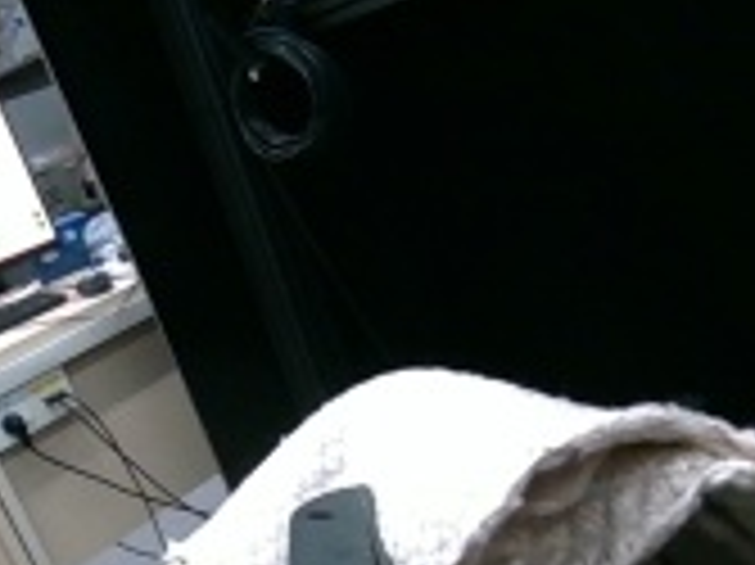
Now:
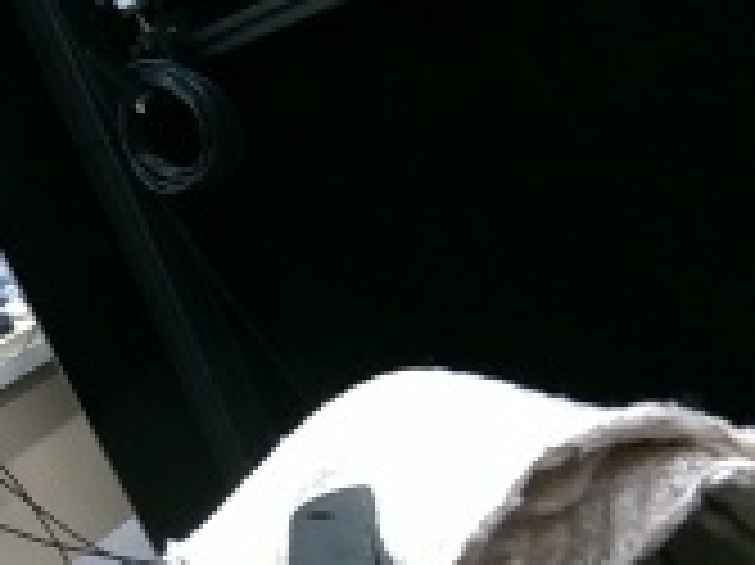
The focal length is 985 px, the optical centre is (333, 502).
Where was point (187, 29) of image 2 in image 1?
[303, 1]
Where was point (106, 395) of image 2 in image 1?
[200, 354]
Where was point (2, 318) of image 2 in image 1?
[100, 277]
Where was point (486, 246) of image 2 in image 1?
[585, 222]
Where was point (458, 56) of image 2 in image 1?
[572, 34]
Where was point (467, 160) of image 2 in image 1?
[573, 137]
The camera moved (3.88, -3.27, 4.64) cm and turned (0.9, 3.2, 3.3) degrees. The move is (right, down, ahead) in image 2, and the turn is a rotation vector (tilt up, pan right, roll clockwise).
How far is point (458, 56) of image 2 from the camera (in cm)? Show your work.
In image 1: (572, 34)
Lens distortion: small
Without the rotation = (572, 34) rotated by (-0.9, -3.2, -3.3) degrees = (487, 47)
Parallax in x = 487 - 458 = 29 px
Pixels from centre = 487 - 333 = 154 px
Depth = (focal length · move right - pixels from centre · move ahead) / parallax = (985 · 3.88 - 154 · 4.64) / 29 = (3821.8 - 714.56) / 29 = 3107.24 / 29 = 107.1 cm
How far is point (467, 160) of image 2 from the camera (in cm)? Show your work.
In image 1: (573, 137)
Lens distortion: small
Without the rotation = (573, 137) rotated by (-0.9, -3.2, -3.3) degrees = (494, 147)
Parallax in x = 494 - 467 = 27 px
Pixels from centre = 494 - 333 = 161 px
Depth = (focal length · move right - pixels from centre · move ahead) / parallax = (985 · 3.88 - 161 · 4.64) / 27 = (3821.8 - 747.04) / 27 = 3074.76 / 27 = 113.9 cm
